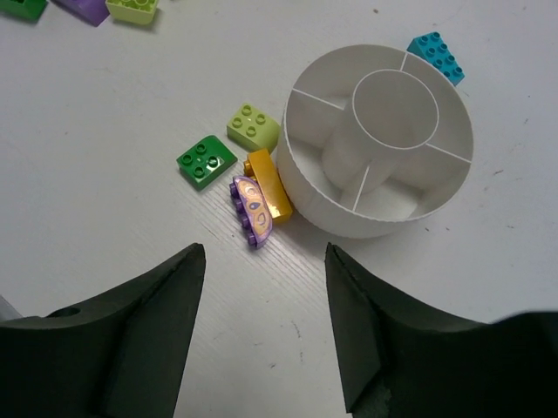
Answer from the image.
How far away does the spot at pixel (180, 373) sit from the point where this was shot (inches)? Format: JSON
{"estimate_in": 4.5}
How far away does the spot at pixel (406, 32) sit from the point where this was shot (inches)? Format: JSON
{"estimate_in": 15.8}
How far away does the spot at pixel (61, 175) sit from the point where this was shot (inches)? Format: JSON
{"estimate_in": 12.4}
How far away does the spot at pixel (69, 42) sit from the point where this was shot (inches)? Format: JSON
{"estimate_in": 13.8}
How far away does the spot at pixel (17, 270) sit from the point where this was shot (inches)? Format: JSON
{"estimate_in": 11.4}
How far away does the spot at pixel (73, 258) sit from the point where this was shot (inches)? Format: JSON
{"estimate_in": 11.7}
